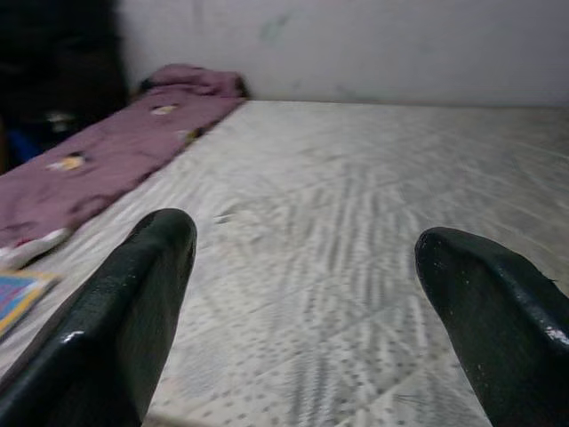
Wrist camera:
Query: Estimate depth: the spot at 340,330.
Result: Approx. 0.516 metres.
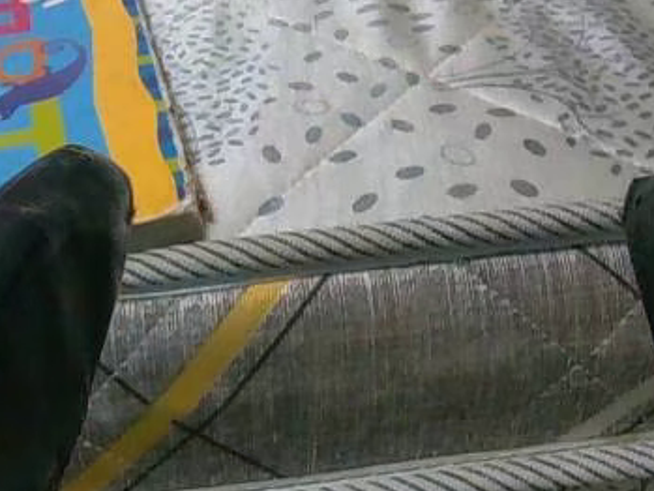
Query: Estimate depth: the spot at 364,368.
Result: Approx. 0.211 metres.
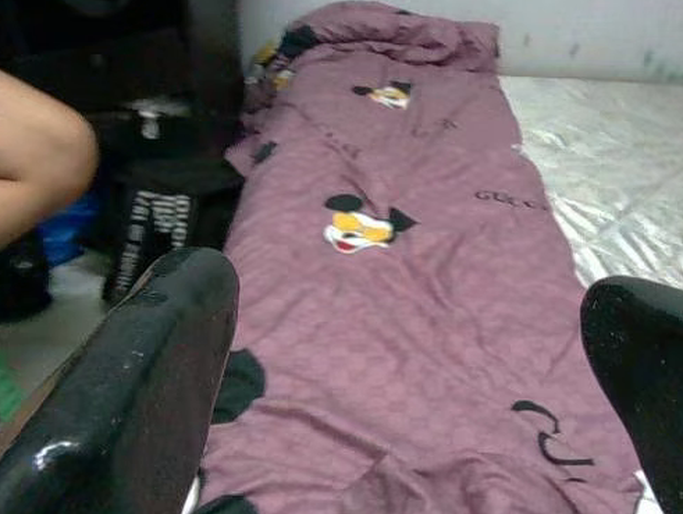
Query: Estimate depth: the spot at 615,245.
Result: Approx. 0.738 metres.
